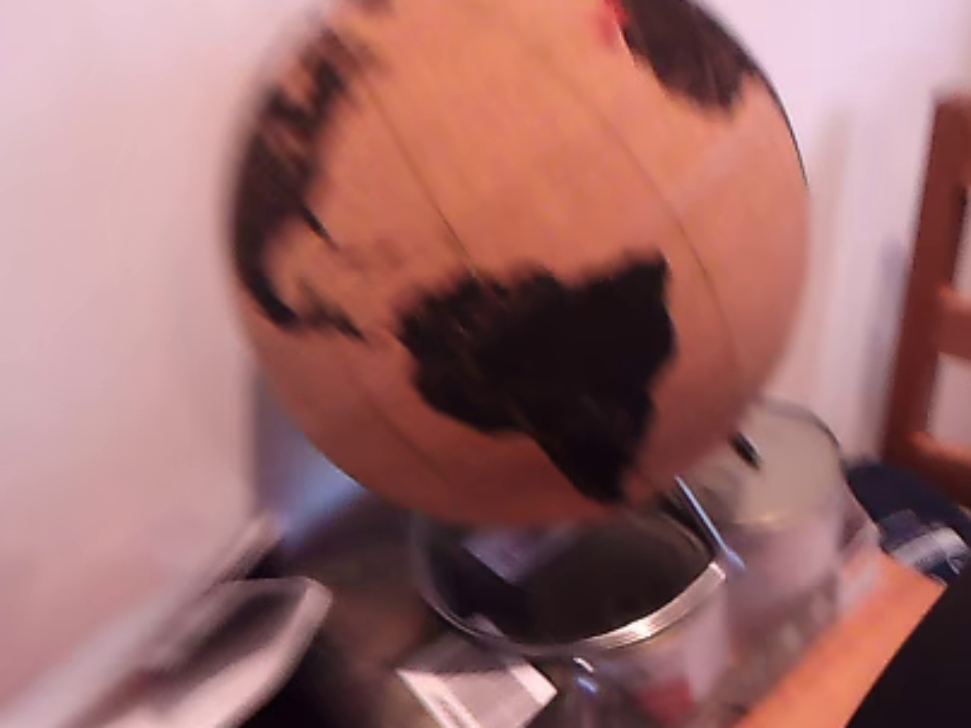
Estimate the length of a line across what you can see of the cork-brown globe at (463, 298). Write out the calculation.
True size: about 21.3 cm
Edge pixels: (333, 460), (702, 5)
Size in pixels = sqrt((702 - 333)^2 + (460 - 5)^2) = 586 px
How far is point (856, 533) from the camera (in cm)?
60.3
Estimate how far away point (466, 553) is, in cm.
57.8
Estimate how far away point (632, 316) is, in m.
0.36
